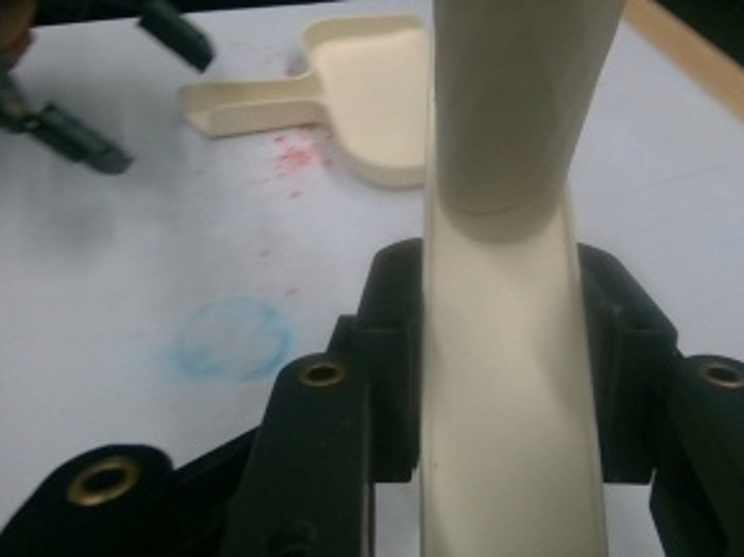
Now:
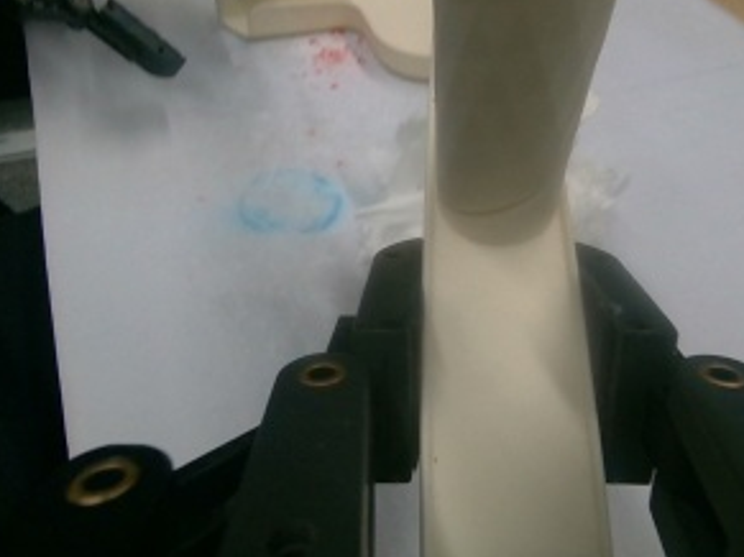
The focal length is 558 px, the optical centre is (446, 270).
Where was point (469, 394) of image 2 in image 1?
moved
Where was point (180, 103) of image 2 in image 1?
[128, 213]
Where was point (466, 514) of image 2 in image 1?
moved
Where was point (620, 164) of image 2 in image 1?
hidden
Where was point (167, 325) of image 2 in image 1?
hidden
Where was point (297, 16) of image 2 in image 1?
[263, 114]
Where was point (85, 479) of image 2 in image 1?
on the gripper
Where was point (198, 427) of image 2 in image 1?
out of view
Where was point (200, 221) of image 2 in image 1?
[134, 363]
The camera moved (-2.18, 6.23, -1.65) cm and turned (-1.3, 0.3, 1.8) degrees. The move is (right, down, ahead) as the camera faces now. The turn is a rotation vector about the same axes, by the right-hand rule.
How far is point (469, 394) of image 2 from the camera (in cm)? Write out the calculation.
Same point in image 1: it moved, so can't triangulate
Estimated depth ≈ 8.3 cm
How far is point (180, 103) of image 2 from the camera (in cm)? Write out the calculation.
Same point in image 1: (128, 213)
Lens distortion: small
With the camera's turn undone = (128, 213) rotated by (1.3, -0.3, -1.8) degrees = (122, 210)
Shift in y = 210 − 103 = 107 px
Pixels from centre = 210 − 270 = -60 px
Depth = (focal length × move down − pixels from centre × move ahead) ÷ shift = (558 × 6.23 − (-60) × (-1.65)) ÷ 107 = (3476.34 − 99) ÷ 107 = 3377.34 ÷ 107 = 31.6 cm
